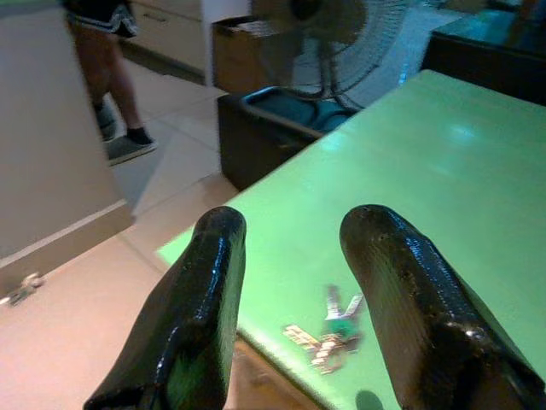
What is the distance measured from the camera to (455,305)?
6.1cm

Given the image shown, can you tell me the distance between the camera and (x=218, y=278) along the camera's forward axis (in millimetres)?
67

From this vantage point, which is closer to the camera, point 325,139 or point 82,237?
point 325,139

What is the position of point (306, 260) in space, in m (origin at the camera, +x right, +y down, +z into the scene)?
(0.027, 0.049, 0.283)

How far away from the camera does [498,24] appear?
93.1 cm

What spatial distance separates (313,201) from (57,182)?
767 millimetres

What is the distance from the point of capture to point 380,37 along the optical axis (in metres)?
0.748

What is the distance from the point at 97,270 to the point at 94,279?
0.029 m

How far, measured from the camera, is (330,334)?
23.8 centimetres

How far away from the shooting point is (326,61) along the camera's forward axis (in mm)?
875

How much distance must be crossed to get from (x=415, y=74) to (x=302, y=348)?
52.9cm

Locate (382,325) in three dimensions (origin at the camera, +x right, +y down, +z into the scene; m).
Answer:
(0.026, 0.030, 0.083)

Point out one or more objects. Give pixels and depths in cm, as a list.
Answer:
- pale green tabletop (426, 162): 40.0 cm
- green tag (342, 327): 24.2 cm

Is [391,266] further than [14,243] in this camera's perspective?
No

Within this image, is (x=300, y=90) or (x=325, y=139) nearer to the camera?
(x=325, y=139)

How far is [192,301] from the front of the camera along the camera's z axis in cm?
6.1

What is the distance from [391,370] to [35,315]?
993 millimetres

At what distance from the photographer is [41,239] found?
87.7 centimetres
